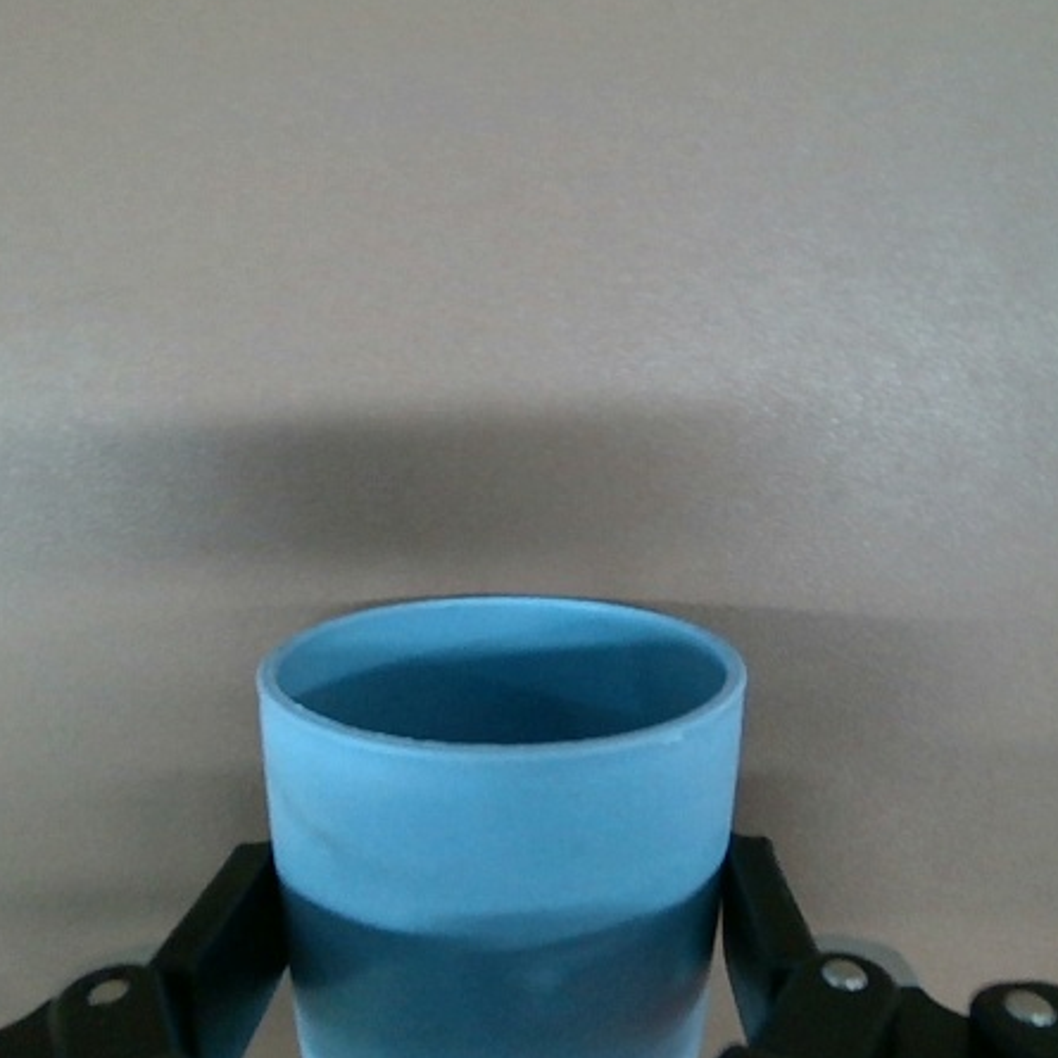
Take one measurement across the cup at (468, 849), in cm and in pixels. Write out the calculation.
Actual span ≈ 6.9 cm
Edge pixels: (274, 849), (723, 849)
Span in the image = 723 − 274 = 449 px
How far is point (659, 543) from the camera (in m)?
0.180
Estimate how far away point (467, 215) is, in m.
0.176
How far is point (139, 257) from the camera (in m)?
0.183
